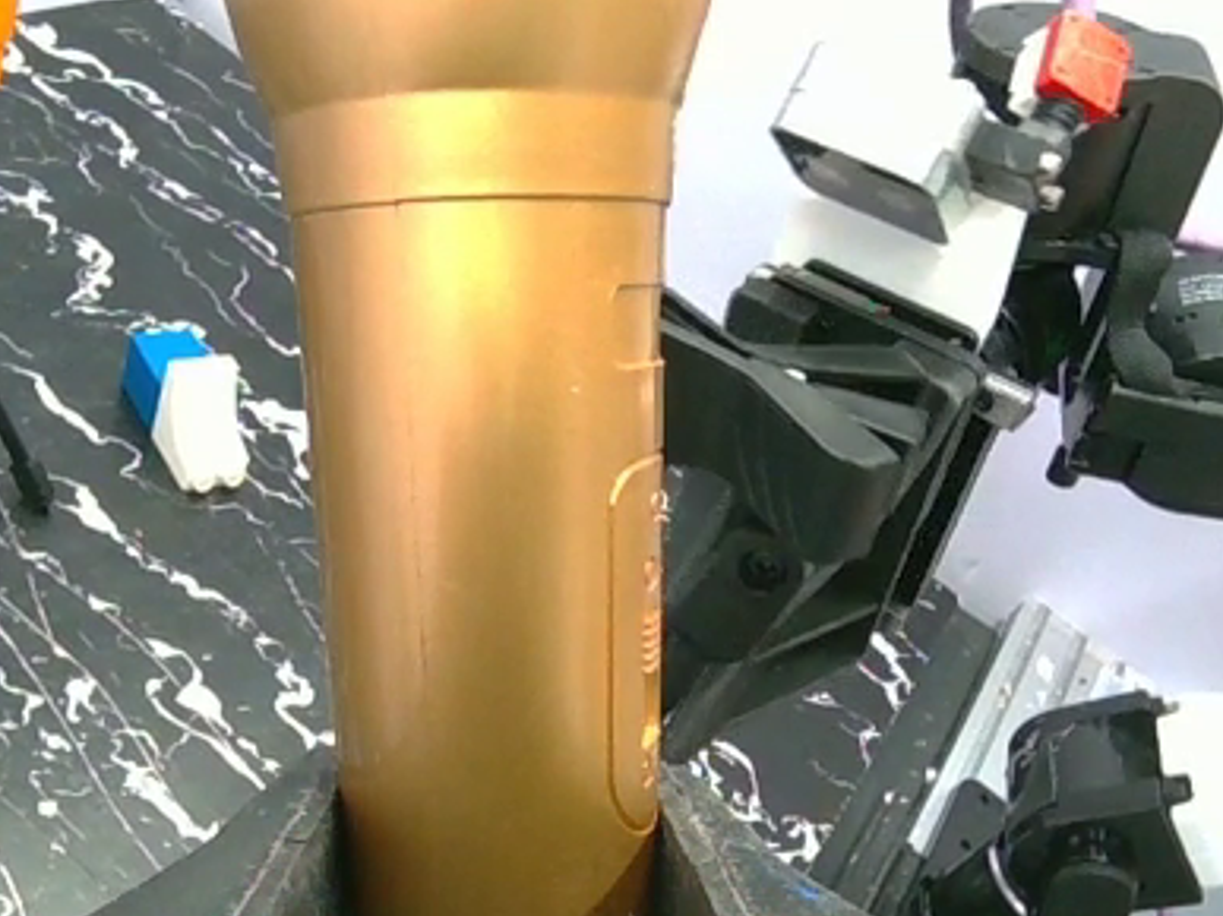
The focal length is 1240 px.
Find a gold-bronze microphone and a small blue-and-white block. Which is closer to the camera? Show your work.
Gold-bronze microphone: pixel (466, 42), depth ~ 9.5 cm
Small blue-and-white block: pixel (178, 383), depth ~ 57.3 cm
Compare the depths: 9.5 < 57.3
Closer: gold-bronze microphone
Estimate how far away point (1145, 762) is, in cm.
48.9
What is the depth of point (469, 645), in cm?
11.1
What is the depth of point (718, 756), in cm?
61.7
